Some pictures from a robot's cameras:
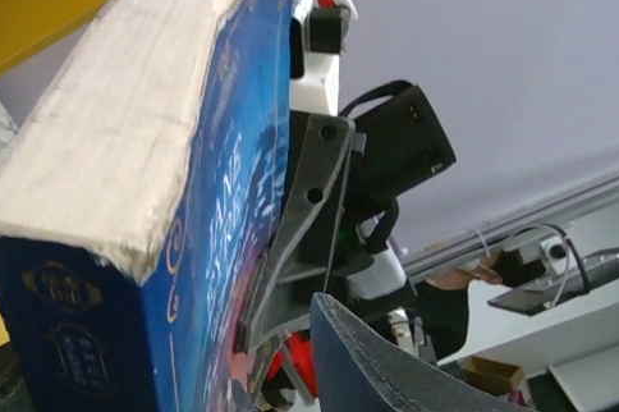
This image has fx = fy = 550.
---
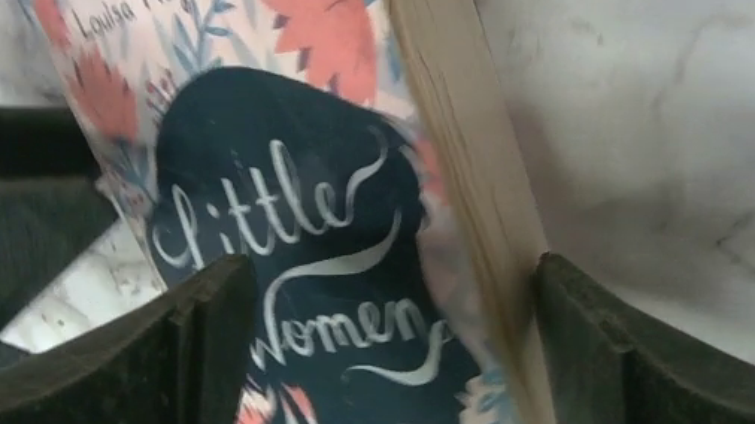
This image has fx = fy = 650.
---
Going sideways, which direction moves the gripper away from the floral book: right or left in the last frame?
Right
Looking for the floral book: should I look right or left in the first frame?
Left
